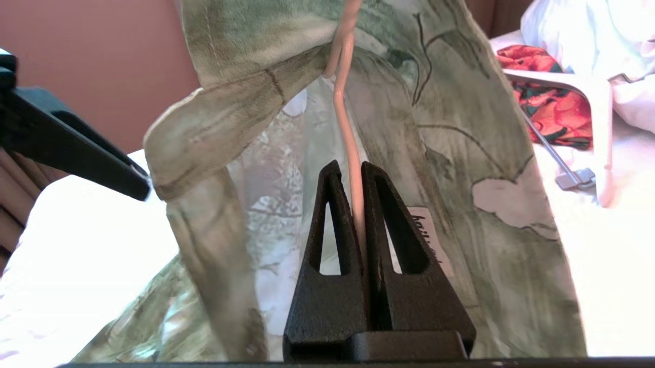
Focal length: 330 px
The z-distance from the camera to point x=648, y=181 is 48.8 cm.
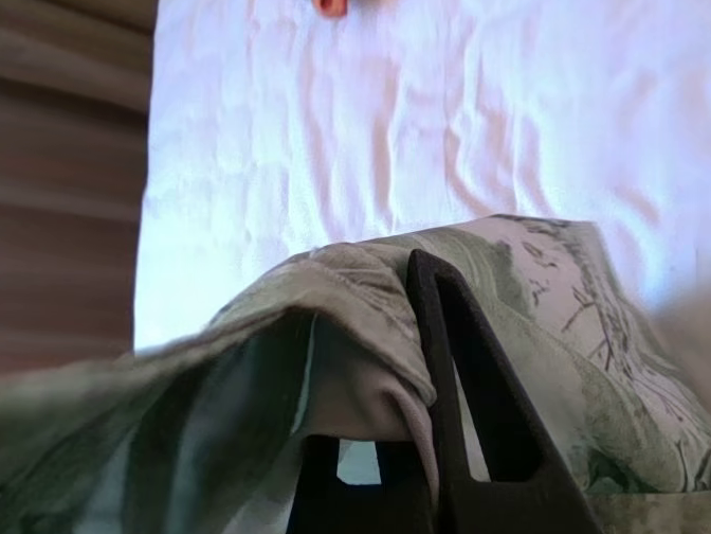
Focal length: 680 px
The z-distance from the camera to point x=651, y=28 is 33.9 cm.
